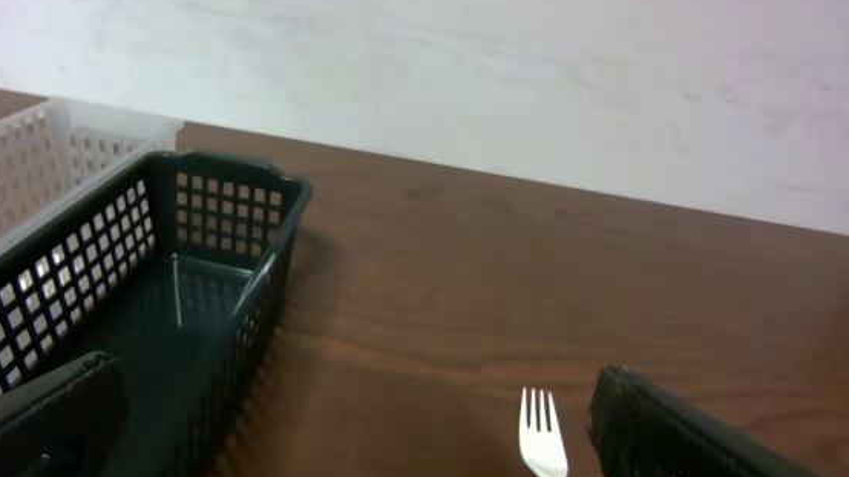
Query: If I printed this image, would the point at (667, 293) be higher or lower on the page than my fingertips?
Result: In the image, the point at (667, 293) appears higher than the fingertips.
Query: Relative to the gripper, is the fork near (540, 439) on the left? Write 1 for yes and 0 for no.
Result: 0
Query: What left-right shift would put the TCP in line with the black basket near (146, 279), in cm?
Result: Approximately 15.3 cm to the left.
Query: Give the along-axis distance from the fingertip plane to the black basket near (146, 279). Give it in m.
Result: 0.237 m ahead.
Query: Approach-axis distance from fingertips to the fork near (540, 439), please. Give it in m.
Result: Around 0.139 m to go.
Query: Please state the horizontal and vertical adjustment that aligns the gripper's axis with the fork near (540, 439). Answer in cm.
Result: You'd move 10.8 cm to the right and 16.7 cm down.
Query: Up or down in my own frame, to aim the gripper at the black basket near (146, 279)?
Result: The gripper should go down.
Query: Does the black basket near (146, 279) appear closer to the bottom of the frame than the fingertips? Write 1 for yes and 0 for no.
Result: 0.
